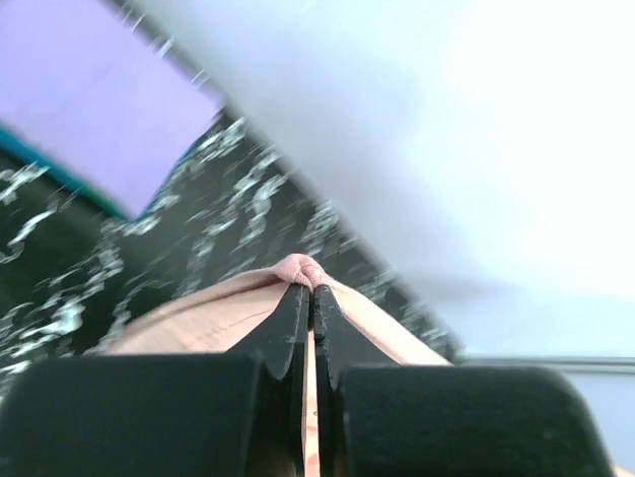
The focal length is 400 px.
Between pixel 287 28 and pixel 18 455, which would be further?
pixel 287 28

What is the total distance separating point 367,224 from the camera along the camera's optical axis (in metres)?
0.801

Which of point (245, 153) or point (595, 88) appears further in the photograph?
point (245, 153)

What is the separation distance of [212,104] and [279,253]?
26.3cm

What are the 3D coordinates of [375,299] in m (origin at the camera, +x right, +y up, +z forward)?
(0.127, -0.133, 0.860)

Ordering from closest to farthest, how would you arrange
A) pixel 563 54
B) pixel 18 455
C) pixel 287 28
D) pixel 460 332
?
pixel 18 455 < pixel 563 54 < pixel 287 28 < pixel 460 332

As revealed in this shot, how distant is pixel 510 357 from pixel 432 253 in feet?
1.496

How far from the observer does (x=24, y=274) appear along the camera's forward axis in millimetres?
424

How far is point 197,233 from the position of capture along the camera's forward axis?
58.4 centimetres

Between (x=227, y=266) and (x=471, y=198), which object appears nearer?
(x=227, y=266)

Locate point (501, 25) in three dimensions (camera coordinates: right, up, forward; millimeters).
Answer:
(204, 236, 435)

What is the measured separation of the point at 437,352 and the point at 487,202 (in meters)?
0.500

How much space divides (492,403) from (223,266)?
59.3 cm

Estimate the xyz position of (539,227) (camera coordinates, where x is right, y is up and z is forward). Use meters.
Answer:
(0.367, 0.018, 0.651)

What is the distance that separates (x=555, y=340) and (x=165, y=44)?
995 mm

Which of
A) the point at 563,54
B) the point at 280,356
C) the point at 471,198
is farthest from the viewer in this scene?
the point at 471,198

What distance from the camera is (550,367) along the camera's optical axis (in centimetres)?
95.4

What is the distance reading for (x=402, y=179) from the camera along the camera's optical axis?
0.670m

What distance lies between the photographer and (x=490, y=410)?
0.106ft

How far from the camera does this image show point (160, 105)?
0.528 meters

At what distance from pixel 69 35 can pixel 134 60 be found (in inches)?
2.89

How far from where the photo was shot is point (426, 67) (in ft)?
1.647

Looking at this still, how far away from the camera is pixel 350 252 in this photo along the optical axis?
82.8 centimetres
